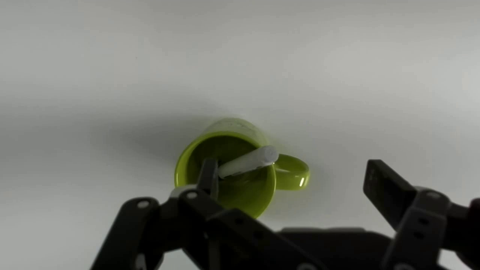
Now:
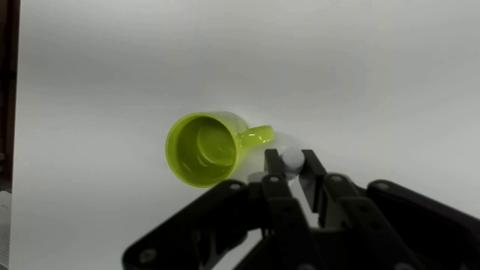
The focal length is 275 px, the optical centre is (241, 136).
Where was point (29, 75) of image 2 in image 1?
out of view
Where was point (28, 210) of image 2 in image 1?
out of view
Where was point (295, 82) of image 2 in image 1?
[284, 112]
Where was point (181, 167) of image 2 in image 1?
hidden
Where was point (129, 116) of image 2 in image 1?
[75, 150]
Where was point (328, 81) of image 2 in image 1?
[321, 112]
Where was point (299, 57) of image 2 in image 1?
[289, 84]
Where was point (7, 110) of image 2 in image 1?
out of view
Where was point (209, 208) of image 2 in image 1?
on the gripper
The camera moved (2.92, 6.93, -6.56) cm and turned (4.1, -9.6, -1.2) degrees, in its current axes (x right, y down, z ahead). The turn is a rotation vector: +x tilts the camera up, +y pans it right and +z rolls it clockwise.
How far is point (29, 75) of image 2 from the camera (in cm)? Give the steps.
Match in image 1: out of view, so can't triangulate
Depth by eye ~ 45.9 cm
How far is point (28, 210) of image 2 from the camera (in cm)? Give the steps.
Match in image 1: out of view, so can't triangulate
Depth by eye ~ 49.6 cm
